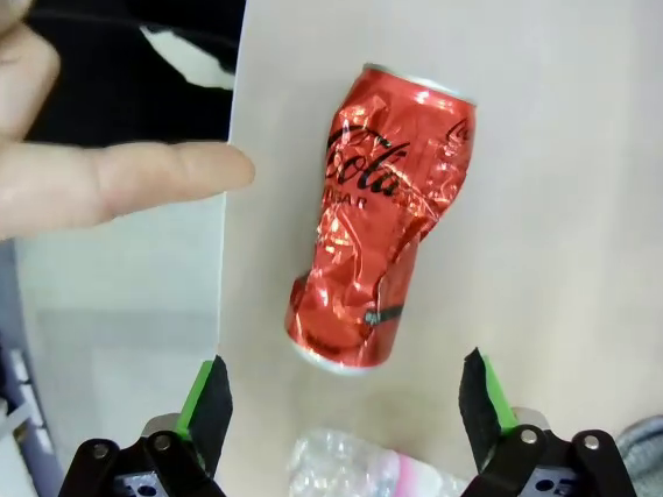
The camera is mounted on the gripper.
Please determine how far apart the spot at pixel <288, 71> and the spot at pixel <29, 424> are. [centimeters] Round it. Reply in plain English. From the spot at pixel <288, 71> to the spot at pixel <29, 424> it is 197 centimeters.
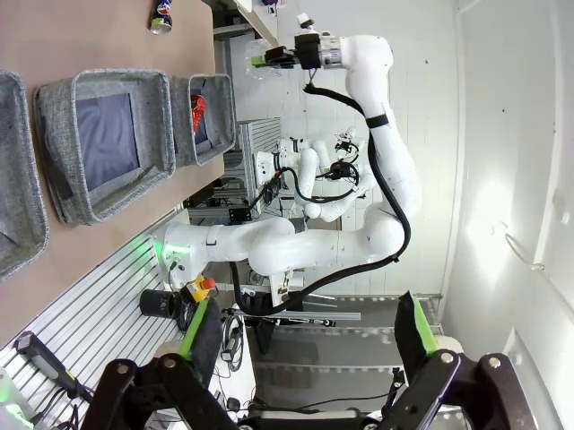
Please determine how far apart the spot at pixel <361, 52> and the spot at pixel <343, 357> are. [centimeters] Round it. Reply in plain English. From the spot at pixel <361, 52> to the spot at pixel <343, 357> it is 348 centimeters.
